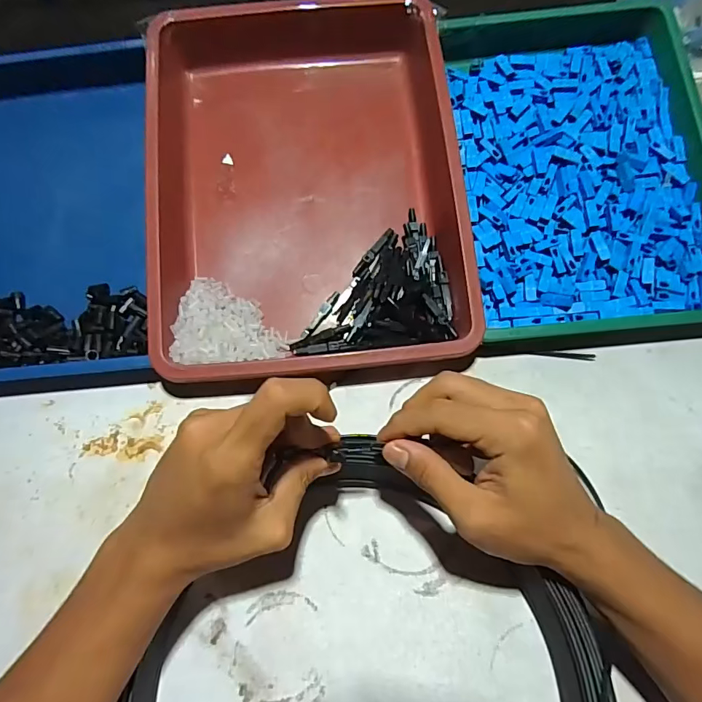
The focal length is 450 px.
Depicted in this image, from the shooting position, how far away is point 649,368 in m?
0.38

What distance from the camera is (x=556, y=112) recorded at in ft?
1.44

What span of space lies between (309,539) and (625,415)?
261 millimetres

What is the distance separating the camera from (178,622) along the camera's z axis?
0.28 meters

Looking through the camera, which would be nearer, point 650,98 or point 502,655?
point 502,655

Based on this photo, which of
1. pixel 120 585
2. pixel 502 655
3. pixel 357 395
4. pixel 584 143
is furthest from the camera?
pixel 584 143

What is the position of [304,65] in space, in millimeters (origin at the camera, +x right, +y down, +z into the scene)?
(-49, -298, 469)

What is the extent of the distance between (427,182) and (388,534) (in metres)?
0.31

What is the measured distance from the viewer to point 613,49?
0.45 meters

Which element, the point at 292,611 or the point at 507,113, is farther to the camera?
the point at 507,113

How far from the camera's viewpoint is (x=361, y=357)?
0.36 metres

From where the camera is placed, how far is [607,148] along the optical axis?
1.388ft

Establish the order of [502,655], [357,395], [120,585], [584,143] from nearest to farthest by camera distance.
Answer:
1. [120,585]
2. [502,655]
3. [357,395]
4. [584,143]

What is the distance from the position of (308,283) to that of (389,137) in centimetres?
17.0

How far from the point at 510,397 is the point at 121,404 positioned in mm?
306

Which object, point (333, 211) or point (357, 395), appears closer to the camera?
point (357, 395)

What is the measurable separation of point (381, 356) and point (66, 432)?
0.858 ft

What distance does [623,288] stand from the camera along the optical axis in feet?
1.32

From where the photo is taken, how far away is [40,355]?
37.3 centimetres

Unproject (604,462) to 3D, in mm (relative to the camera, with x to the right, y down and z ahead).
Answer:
(186, 82, 338)

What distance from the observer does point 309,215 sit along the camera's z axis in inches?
16.91

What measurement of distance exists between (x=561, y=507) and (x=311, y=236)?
1.005ft

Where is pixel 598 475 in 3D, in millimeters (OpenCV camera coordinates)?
(179, 90, 332)
